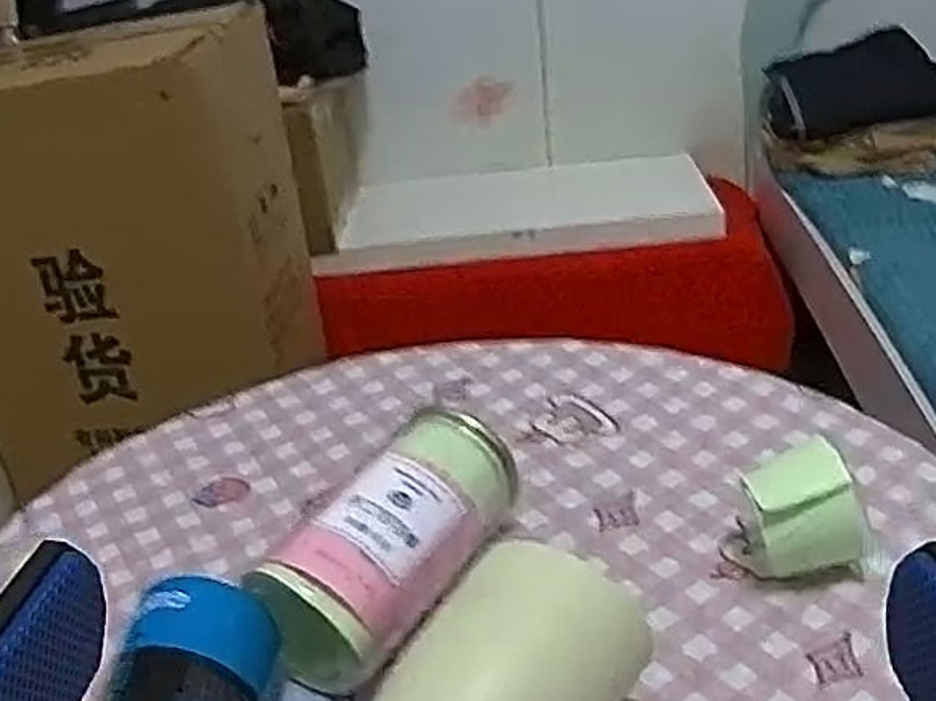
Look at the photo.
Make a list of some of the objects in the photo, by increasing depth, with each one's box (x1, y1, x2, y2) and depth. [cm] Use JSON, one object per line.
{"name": "pink and green can", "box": [244, 407, 519, 695], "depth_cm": 37.6}
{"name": "small light green cup", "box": [738, 439, 868, 580], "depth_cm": 40.1}
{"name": "red storage box", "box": [317, 180, 793, 373], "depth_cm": 156.1}
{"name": "cardboard box", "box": [280, 77, 365, 256], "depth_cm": 157.4}

